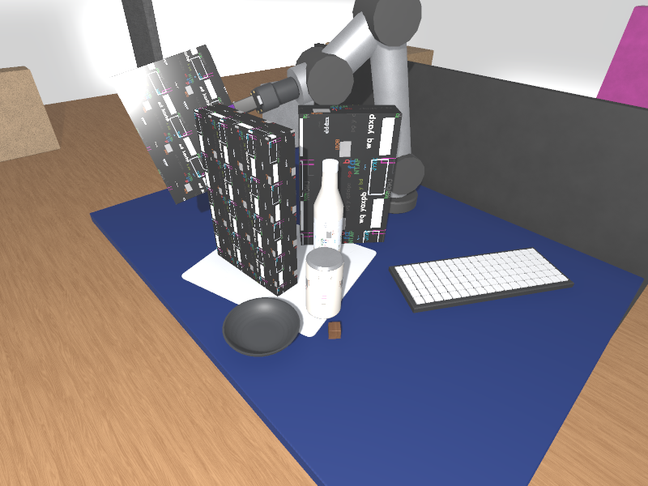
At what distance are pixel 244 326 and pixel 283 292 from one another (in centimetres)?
11.1

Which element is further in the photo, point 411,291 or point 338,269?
point 411,291

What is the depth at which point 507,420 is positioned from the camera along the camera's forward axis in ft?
1.843

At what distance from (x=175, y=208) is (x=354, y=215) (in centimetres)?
48.8

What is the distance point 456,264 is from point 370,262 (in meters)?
0.184

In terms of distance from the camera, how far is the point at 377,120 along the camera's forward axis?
744 millimetres

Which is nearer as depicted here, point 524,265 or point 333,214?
point 333,214

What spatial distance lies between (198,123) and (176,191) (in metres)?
0.174

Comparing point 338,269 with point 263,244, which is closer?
point 338,269

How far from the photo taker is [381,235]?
905 mm

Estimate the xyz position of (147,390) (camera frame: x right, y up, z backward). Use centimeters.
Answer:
(-63.5, -53.0, -139.1)

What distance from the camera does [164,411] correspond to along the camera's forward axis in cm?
132.7

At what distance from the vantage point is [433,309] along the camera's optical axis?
0.739 metres

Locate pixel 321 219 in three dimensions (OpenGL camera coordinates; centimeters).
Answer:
(-0.4, 4.6, -76.6)

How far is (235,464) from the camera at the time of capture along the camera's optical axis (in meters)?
1.192

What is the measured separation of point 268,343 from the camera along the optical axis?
65.8cm

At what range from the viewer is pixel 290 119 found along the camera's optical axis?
2080mm
